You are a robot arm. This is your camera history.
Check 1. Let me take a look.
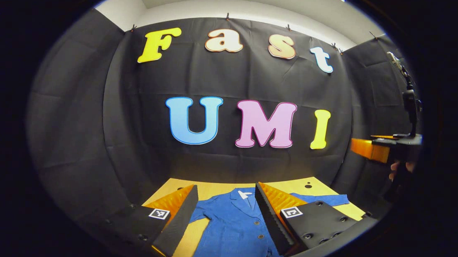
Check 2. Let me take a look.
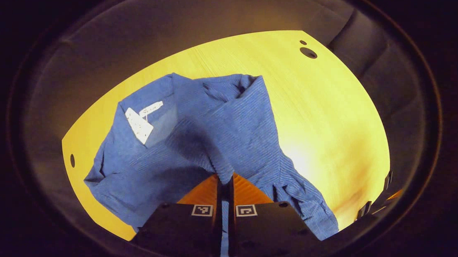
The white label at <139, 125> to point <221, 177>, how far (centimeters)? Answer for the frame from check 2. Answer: About 19.1 centimeters, straight-line.
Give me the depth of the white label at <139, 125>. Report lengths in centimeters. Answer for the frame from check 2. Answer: It's 20.9 centimeters away.
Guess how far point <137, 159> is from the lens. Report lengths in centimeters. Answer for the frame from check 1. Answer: Approximately 75.4 centimeters.
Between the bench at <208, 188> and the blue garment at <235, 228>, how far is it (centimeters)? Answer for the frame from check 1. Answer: About 40.8 centimeters, straight-line.
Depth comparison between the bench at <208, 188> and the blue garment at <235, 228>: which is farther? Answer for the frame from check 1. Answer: The bench is the more distant one.
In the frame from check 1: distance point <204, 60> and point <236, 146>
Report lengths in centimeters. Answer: ~63.4 centimeters
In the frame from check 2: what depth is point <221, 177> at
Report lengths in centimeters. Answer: 13.2 centimeters or so.
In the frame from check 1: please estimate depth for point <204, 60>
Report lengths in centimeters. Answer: It's about 69.8 centimeters away.
